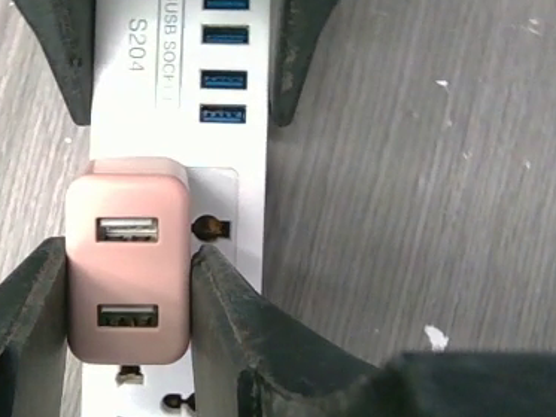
How far do you reckon the spot at (339,102) is from the spot at (292,30)? Give it in inches. 2.7 inches
Estimate how far the spot at (0,67) lies from the spot at (535,322) in the physical scene. Give it in inches. About 7.6 inches, straight-line.
Find the depth of the spot at (339,102). Give it in inches. Somewhere near 8.6 inches.
The spot at (112,379) is how far from the camera? Give it in inches. 6.9 inches, roughly.
Looking at this photo, what's the depth of the spot at (54,401)? Give it in inches. Approximately 4.8 inches.
